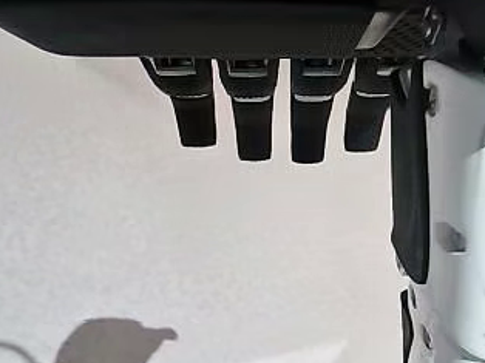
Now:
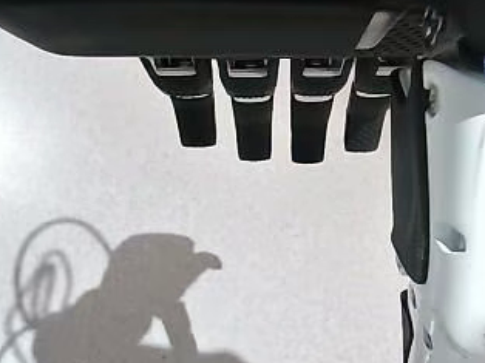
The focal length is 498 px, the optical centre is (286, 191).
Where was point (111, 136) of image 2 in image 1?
out of view
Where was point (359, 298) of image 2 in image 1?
[204, 257]
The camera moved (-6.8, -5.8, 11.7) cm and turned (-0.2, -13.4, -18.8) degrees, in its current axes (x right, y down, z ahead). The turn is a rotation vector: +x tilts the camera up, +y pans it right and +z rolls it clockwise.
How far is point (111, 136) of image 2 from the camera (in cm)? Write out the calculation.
In image 1: out of view, so can't triangulate
Depth by eye ≈ 59.8 cm
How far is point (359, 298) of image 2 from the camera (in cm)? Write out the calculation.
In image 1: (204, 257)
Lens distortion: small
Without the rotation = (204, 257) rotated by (0.2, 13.4, 18.8) degrees = (303, 244)
Shift in x = 303 − 359 = -56 px
Pixels from centre = 303 − 286 = 17 px
Depth = (focal length × move right − pixels from centre × move ahead) / shift = (498 × (-6.8) − 17 × 11.7) / (-56) = (-3386.4 − 198.9) / (-56) = -3585.3 / (-56) = 64.0 cm
